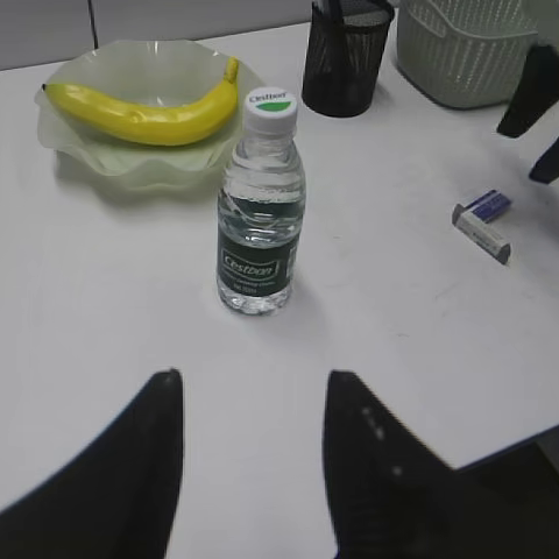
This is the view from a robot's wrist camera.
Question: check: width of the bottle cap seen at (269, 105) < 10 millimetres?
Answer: no

